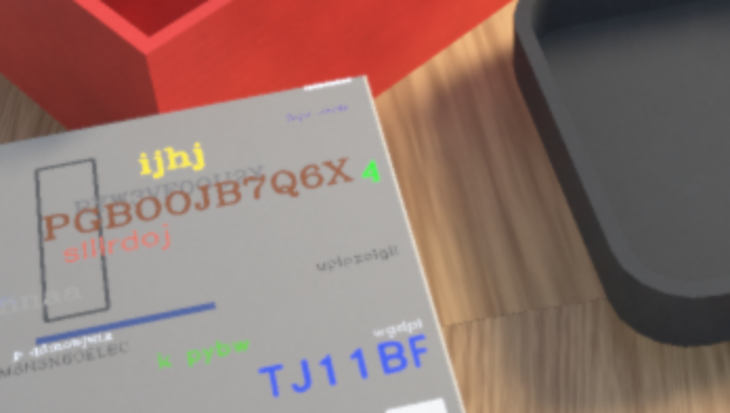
(1) Compute the norm of the vector from the spot at (24, 116) to the spot at (271, 55). (in millimetres)
Solution: 105 millimetres
(2) Can you tell if the spot at (158, 179) is more than 300 millimetres away from the camera? Return a boolean.
Solution: true
(3) Compute the depth of the spot at (374, 317) in camera coordinates. (in millimetres)
Solution: 368 millimetres
(4) How far is it from the spot at (158, 179) over to the spot at (418, 342)? (in millimetres)
Solution: 89 millimetres
(5) Compare the depth of the spot at (221, 32) and the spot at (24, 116). Which is farther?
Solution: the spot at (24, 116)
